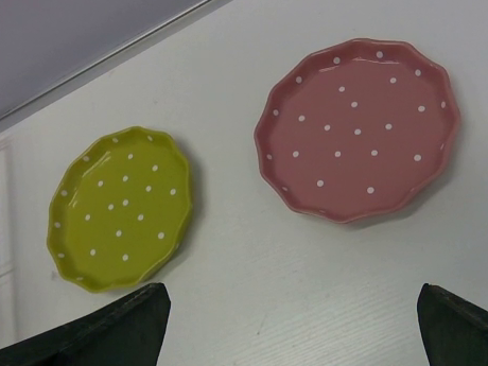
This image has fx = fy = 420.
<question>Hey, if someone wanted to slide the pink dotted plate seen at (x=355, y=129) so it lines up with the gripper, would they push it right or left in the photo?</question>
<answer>left</answer>
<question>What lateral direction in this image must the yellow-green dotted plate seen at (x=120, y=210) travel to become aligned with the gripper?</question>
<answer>right</answer>
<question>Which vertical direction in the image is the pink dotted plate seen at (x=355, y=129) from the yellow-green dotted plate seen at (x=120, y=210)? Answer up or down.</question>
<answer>up</answer>
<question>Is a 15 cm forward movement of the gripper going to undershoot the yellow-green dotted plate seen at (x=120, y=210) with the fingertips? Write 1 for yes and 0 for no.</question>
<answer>1</answer>
